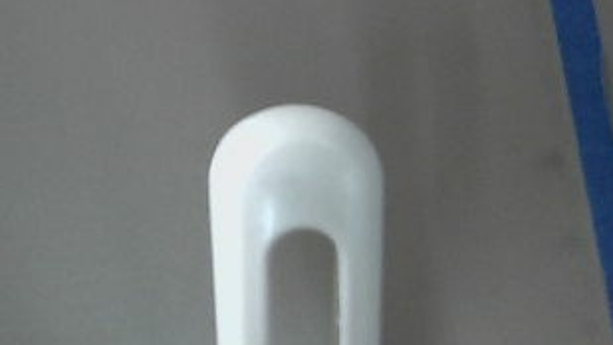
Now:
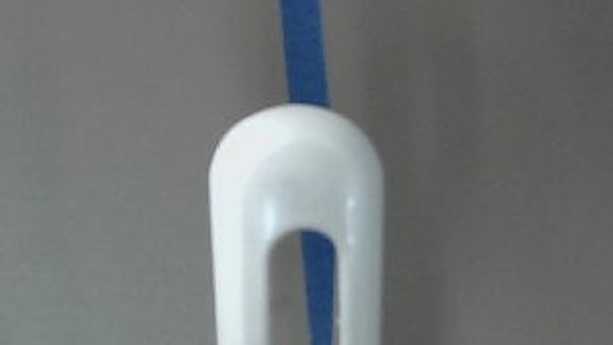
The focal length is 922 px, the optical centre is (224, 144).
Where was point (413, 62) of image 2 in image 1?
out of view
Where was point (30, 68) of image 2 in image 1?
[278, 27]
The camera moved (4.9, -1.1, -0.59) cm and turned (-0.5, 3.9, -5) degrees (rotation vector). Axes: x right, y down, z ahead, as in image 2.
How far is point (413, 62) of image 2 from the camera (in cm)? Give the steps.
In image 1: out of view, so can't triangulate
Depth by eye: about 22.9 cm
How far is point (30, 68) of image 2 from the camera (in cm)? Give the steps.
In image 1: (278, 27)
Lens distortion: small
With the camera's turn undone = (278, 27) rotated by (0.5, -3.9, 5) degrees = (226, 21)
Shift in x = 226 - 30 = 196 px
Pixels from centre = 226 - 224 = 2 px
Depth = (focal length * move right - pixels from centre * move ahead) / shift = (922 * 4.9 - 2 * (-0.59)) / 196 = (4517.8 - (-1.18)) / 196 = 4518.98 / 196 = 23.1 cm
